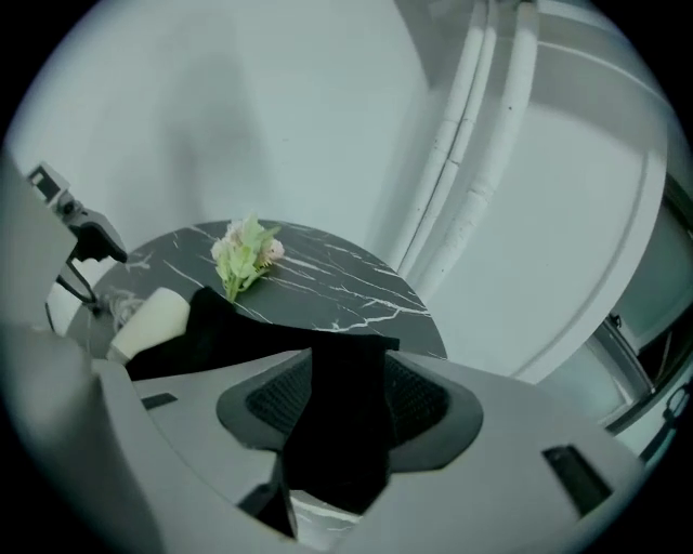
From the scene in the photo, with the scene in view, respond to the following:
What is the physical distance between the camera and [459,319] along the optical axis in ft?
2.002

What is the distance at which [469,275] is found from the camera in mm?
532

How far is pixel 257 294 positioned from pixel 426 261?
22.36 inches

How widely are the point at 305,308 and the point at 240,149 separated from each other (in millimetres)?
542

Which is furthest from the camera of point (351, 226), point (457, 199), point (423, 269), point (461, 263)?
point (351, 226)

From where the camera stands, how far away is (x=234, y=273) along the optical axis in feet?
0.878

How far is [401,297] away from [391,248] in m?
0.349

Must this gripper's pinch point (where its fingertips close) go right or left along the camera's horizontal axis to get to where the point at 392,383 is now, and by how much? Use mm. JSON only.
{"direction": "right", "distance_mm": 39}

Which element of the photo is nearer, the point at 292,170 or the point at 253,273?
the point at 253,273

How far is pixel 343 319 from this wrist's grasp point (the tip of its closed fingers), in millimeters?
179

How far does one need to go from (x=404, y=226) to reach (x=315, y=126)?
1.655ft

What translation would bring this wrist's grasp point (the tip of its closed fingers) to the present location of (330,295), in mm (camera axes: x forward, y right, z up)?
(220, -23, 8)

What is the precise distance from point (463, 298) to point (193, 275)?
862mm

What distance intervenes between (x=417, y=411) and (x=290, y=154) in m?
0.689

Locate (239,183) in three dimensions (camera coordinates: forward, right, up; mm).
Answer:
(456, -357, 304)

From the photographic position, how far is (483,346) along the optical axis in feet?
1.855

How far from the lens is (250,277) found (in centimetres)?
29.9

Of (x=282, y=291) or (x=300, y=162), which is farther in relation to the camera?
(x=300, y=162)

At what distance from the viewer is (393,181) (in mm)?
786

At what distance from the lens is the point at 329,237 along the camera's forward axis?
0.564 meters

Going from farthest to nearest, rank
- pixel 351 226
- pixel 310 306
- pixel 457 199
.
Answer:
pixel 351 226
pixel 457 199
pixel 310 306

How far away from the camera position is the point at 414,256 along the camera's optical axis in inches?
24.63

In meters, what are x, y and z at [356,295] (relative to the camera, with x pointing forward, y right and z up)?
(0.346, 0.024, -0.048)

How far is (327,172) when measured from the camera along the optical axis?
0.595 metres

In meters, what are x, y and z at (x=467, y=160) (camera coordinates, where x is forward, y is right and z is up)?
(0.396, 0.394, 0.367)

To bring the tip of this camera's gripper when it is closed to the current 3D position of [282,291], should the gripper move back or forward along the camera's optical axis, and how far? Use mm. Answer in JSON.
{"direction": "forward", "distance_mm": 196}
